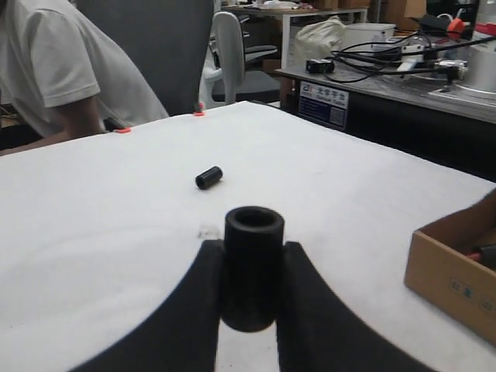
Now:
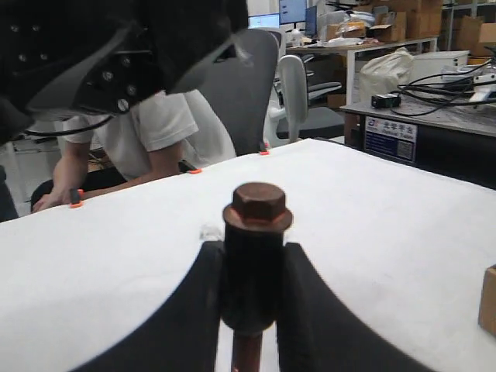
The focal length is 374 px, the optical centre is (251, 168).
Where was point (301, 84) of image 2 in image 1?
[237, 44]
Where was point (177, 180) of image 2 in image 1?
[103, 140]
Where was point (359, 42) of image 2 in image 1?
[294, 6]
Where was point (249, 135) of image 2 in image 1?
[183, 95]
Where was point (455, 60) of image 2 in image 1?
[382, 32]
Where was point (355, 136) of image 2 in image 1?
[290, 100]
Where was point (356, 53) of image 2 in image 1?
[291, 18]
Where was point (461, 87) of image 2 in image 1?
[389, 57]
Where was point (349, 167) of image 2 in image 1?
[285, 132]
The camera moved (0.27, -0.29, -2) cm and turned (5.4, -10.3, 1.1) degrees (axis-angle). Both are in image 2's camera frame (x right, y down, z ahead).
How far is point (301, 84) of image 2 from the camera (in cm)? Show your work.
Same point in image 1: (237, 44)
Lens distortion: small
With the camera's turn undone = (237, 44) rotated by (-5.4, 10.3, -1.1) degrees = (302, 81)
Parallax in y = 81 - 84 = -3 px, too small to triangulate
Depth by eye ≈ 115.4 cm
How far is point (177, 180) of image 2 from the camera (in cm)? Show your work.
Same point in image 1: (103, 140)
Lens distortion: small
With the camera's turn undone = (103, 140) rotated by (-5.4, 10.3, -1.1) degrees = (176, 178)
Parallax in y = 178 - 180 = -2 px, too small to triangulate
Depth by eye ≈ 64.4 cm
